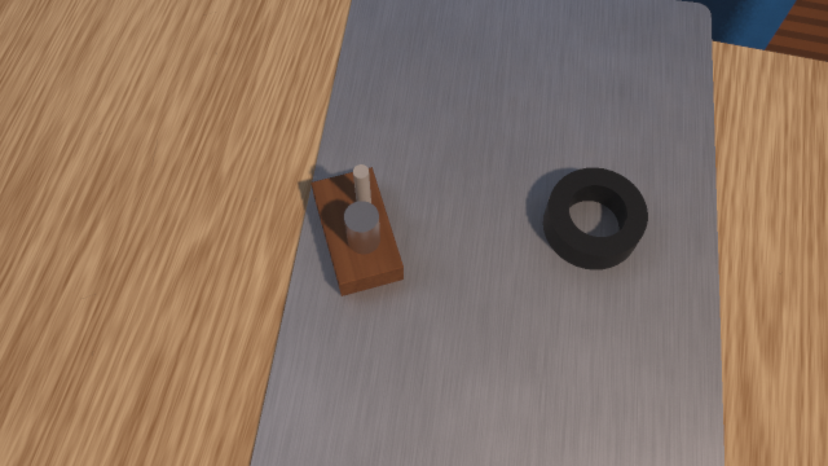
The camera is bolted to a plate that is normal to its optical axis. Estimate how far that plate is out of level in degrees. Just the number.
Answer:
25
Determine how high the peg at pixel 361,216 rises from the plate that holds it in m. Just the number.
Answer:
0.027
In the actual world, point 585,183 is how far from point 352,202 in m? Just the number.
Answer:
0.130
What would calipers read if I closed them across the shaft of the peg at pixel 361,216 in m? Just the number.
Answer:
0.018
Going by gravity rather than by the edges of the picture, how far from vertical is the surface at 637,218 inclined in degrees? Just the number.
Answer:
90
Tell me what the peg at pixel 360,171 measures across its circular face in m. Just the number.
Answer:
0.008
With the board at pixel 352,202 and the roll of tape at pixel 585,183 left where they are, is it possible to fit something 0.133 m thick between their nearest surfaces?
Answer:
No
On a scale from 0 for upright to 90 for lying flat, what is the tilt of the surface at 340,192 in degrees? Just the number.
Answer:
90
